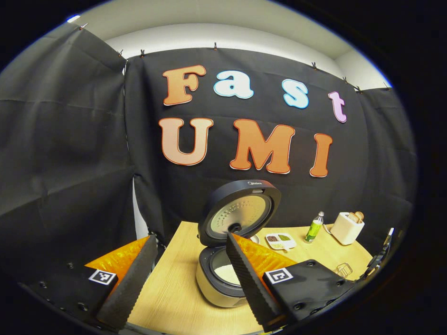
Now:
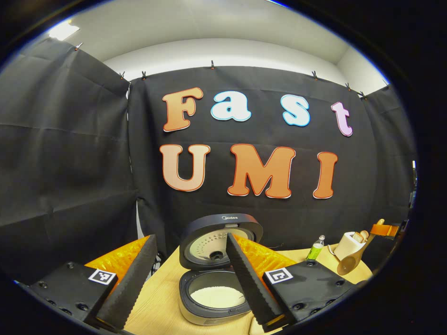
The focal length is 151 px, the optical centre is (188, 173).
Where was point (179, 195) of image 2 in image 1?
[179, 170]
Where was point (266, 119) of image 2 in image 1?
[267, 98]
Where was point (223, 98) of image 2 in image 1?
[226, 76]
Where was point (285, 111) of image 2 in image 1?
[285, 93]
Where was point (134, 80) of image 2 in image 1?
[132, 58]
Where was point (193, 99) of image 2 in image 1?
[195, 75]
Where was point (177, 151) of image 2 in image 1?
[178, 124]
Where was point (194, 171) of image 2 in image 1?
[195, 144]
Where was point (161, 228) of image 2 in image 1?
[158, 207]
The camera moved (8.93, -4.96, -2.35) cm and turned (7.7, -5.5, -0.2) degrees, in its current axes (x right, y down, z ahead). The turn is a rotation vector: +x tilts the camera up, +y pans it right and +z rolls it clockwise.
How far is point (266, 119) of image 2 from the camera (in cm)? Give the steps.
Same point in image 1: (267, 98)
Lens distortion: too large to triangulate
Estimated depth ≈ 73.5 cm
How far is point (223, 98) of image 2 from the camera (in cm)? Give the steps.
Same point in image 1: (226, 76)
Lens distortion: too large to triangulate
Estimated depth ≈ 80.9 cm
